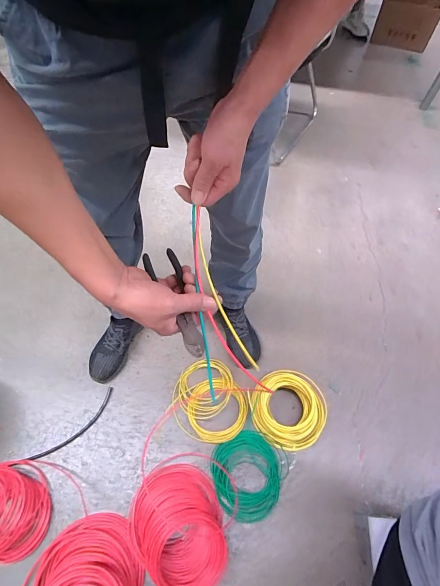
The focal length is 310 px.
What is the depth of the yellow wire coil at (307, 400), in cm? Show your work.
Edges: (288, 370), (288, 451)
Real size ~ 24.1 cm
Size in pixels = 451 - 370 = 81 px
Depth = focal length * real size / size in pixels = 310 * 24.1 / 81 = 92.2 cm
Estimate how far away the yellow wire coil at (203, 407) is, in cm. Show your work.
Edges: (212, 359), (212, 444)
Real size ~ 26.1 cm
Size in pixels = 444 - 359 = 85 px
Depth = focal length * real size / size in pixels = 310 * 26.1 / 85 = 95.2 cm
